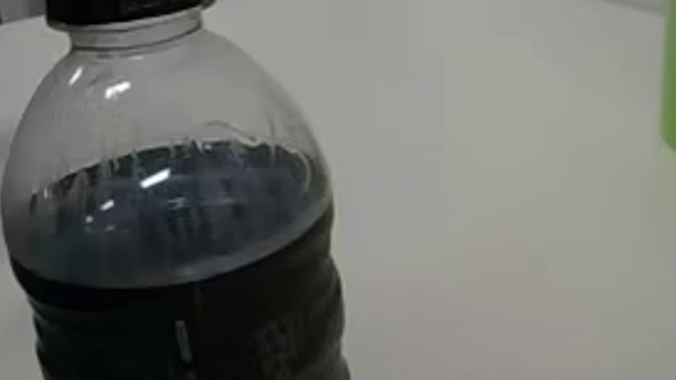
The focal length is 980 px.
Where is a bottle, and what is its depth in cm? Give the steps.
Pixel: (203, 324)
Edges: (35, 325), (334, 259)
Apparent span = sqrt((334 - 35)^2 + (325 - 259)^2) = 306 px
Physical span ≈ 6.1 cm
Distance from the camera = focal length * physical span / apparent span = 980 * 6.1 / 306 = 19.5 cm
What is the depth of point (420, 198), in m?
0.473
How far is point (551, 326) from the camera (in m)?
0.365
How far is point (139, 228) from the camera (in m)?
0.174
